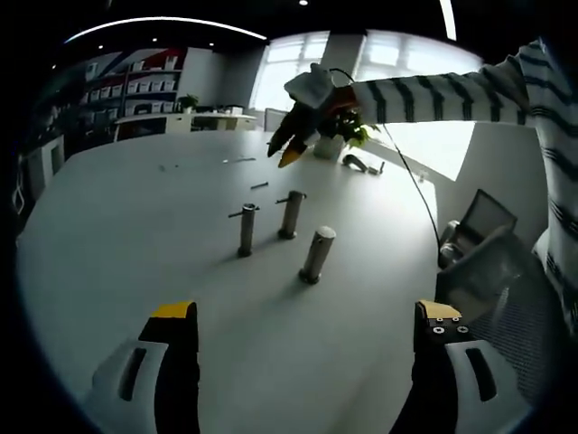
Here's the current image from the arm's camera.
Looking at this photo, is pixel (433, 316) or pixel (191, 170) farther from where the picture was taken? Pixel (191, 170)
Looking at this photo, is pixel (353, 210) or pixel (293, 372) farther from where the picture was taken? Pixel (353, 210)
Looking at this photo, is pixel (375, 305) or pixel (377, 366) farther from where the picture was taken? Pixel (375, 305)
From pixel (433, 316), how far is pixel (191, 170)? 19.5 in
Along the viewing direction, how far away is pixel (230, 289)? 6.9 in
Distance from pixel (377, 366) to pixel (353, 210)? 13.1 in
